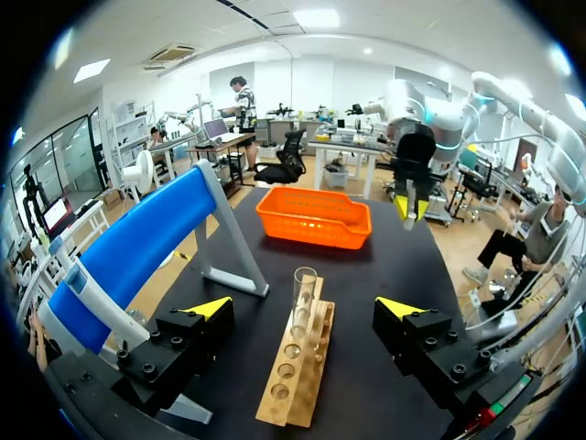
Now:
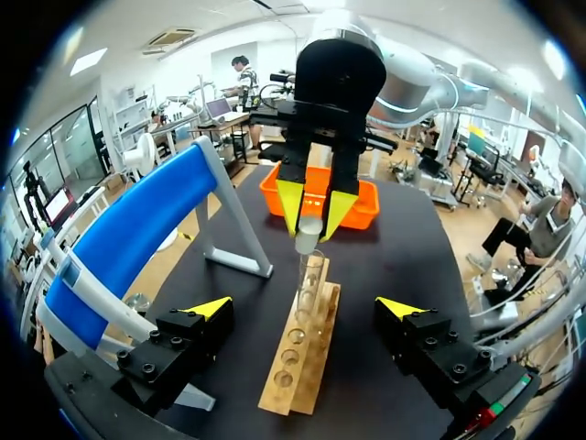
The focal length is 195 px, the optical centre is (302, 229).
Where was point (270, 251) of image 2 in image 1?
[266, 271]
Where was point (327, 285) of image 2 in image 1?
[321, 303]
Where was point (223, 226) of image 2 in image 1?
[221, 247]
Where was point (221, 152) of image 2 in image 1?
[218, 173]
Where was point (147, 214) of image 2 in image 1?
[151, 231]
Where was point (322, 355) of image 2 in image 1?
[318, 370]
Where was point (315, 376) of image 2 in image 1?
[311, 390]
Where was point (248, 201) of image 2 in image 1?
[245, 222]
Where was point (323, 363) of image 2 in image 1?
[319, 378]
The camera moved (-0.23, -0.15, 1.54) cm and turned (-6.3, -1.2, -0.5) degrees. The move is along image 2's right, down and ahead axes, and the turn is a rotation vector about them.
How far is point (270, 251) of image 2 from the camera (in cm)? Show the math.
Match in image 1: (266, 271)
Lens distortion: small
With the camera's turn undone = (266, 271) rotated by (6.3, 1.2, 0.5) degrees = (271, 249)
Parallax in y = 249 - 251 = -2 px, too small to triangulate
Estimated depth ≈ 42.9 cm
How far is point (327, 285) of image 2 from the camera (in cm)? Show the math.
Match in image 1: (321, 303)
Lens distortion: small
With the camera's turn undone = (321, 303) rotated by (6.3, 1.2, 0.5) degrees = (324, 280)
Parallax in y = 280 - 285 = -5 px, too small to triangulate
Estimated depth ≈ 35.4 cm
